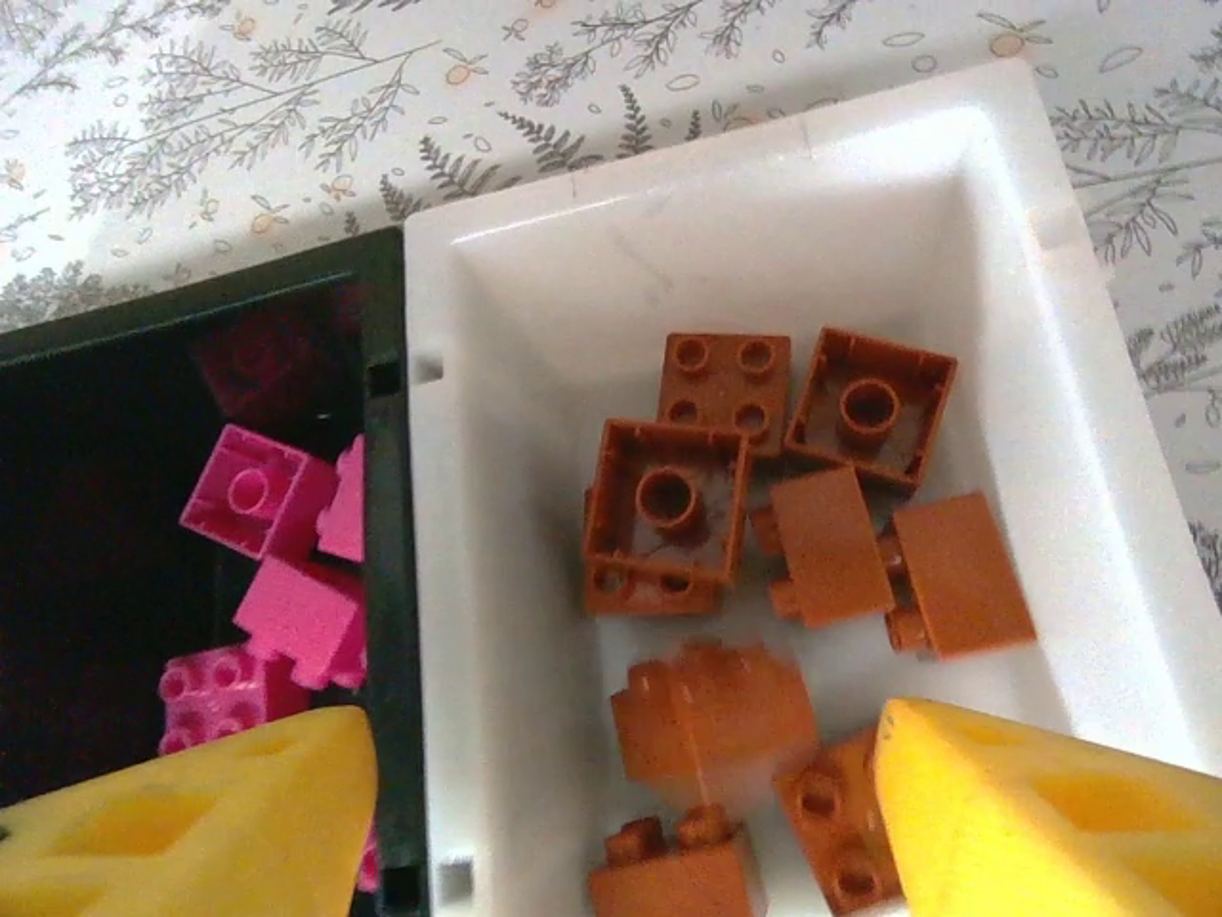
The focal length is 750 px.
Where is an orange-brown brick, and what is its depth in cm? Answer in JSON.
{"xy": [722, 381], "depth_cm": 18.5}
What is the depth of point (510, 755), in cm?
13.0
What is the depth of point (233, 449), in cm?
21.5
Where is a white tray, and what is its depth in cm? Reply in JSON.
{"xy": [909, 214], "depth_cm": 15.3}
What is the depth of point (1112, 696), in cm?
11.8
